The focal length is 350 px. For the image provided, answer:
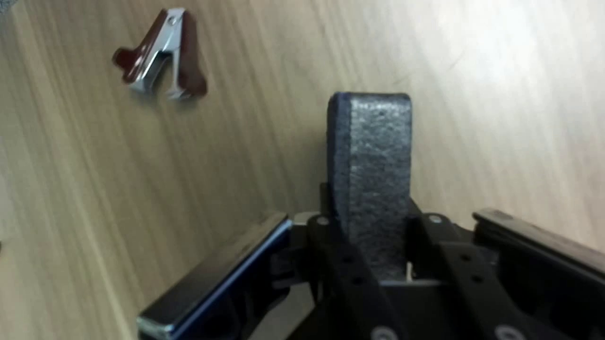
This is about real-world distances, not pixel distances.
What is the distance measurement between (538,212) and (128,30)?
11.64 inches

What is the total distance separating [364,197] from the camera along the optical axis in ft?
0.427

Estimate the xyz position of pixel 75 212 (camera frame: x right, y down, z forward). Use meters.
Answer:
(-0.177, 0.031, 0.268)

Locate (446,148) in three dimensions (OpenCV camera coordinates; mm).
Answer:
(88, -14, 216)

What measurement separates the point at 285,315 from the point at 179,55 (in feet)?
0.584

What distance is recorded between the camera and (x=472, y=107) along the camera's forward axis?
0.210 meters

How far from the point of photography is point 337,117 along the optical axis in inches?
5.13

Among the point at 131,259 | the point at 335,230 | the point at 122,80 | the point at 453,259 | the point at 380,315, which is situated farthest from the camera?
the point at 131,259

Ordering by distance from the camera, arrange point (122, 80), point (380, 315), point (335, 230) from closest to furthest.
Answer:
1. point (380, 315)
2. point (335, 230)
3. point (122, 80)

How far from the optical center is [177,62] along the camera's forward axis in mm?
220

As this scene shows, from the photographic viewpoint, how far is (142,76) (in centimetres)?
22.4

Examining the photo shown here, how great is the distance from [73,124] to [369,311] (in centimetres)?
27.0

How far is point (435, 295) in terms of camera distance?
0.299 ft

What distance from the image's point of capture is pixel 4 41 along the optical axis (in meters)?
0.262

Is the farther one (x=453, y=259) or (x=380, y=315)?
(x=453, y=259)

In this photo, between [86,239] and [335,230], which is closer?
[335,230]

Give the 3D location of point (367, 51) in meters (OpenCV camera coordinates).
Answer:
(0.039, -0.075, 0.217)

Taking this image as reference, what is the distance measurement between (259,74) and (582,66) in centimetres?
19.1

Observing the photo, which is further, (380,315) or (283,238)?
(283,238)

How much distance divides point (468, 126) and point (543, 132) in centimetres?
4.2

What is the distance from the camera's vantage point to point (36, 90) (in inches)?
10.29

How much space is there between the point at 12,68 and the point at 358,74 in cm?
26.0

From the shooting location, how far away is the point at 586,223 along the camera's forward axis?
0.209 m
